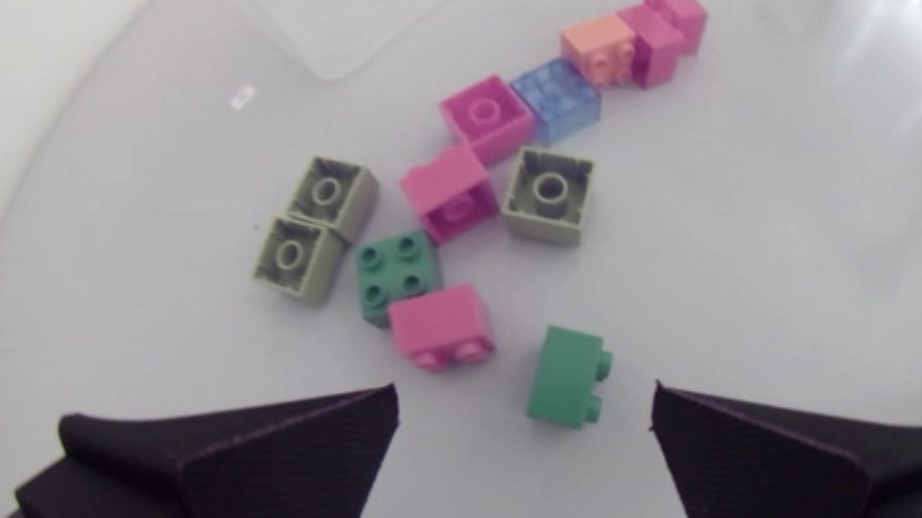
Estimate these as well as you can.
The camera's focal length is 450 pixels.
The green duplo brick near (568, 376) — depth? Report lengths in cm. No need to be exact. ~14cm
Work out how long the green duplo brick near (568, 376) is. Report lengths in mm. ~31mm
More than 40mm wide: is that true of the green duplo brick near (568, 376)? No
